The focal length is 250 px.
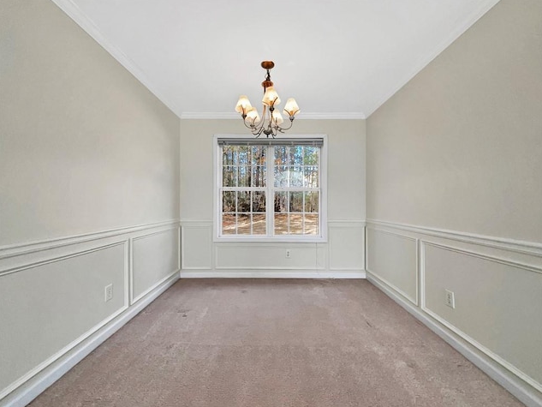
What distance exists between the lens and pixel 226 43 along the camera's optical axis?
2.05 m

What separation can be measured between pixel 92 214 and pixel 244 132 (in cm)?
233

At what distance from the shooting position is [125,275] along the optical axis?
2361 mm

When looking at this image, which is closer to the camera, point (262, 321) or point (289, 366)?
point (289, 366)

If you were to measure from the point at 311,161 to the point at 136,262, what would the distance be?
2714 millimetres

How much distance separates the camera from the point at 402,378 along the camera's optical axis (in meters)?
1.61

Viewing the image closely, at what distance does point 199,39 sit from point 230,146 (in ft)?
6.11

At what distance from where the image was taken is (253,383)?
1562 mm

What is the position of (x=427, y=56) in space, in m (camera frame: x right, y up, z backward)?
(1.39, 1.31, -2.20)

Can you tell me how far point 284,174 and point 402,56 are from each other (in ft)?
6.86

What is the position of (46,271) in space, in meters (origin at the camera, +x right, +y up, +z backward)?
(-1.41, -0.42, -1.56)

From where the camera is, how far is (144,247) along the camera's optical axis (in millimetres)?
2708

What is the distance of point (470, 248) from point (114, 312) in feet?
9.61

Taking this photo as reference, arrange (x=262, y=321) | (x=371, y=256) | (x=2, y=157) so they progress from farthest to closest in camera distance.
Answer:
1. (x=371, y=256)
2. (x=262, y=321)
3. (x=2, y=157)

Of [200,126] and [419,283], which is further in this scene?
[200,126]

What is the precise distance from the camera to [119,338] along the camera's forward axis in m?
2.09

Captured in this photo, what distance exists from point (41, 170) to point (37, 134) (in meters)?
0.21

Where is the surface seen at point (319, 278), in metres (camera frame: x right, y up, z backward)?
(0.73, -1.11, -3.71)

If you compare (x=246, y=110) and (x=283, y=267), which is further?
(x=283, y=267)

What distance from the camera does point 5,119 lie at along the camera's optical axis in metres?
1.31

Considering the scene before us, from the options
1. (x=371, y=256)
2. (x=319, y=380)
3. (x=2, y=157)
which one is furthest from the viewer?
(x=371, y=256)

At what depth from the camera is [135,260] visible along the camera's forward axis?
255 centimetres

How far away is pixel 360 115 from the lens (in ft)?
12.0
